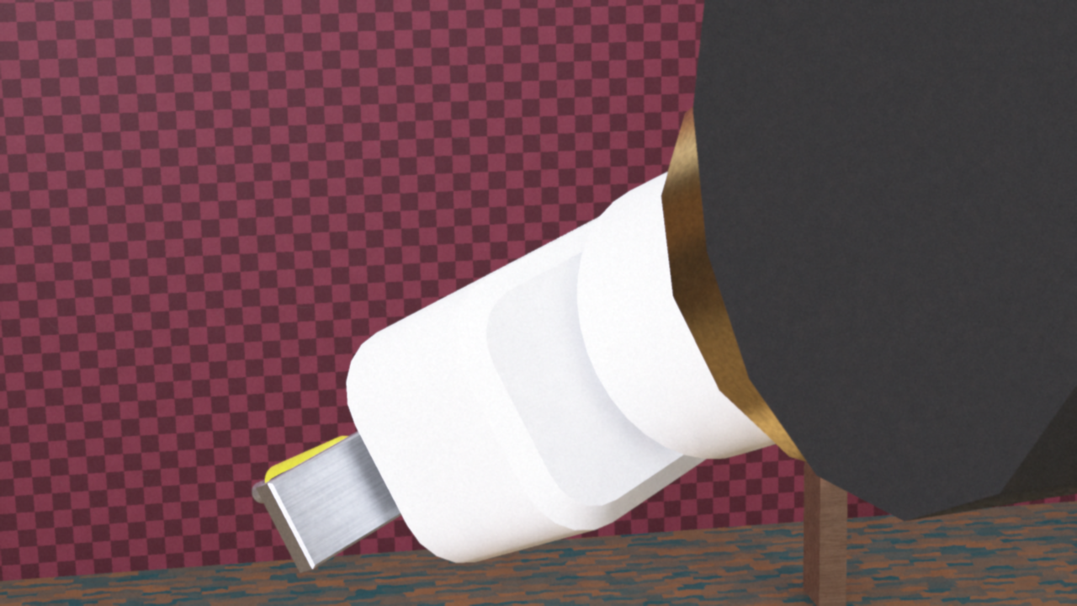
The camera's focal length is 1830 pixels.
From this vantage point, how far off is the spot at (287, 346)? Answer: about 3.80 meters
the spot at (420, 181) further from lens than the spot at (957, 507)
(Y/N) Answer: Y
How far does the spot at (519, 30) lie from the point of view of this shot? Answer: about 3.75 meters
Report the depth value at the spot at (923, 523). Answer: about 4.03 meters
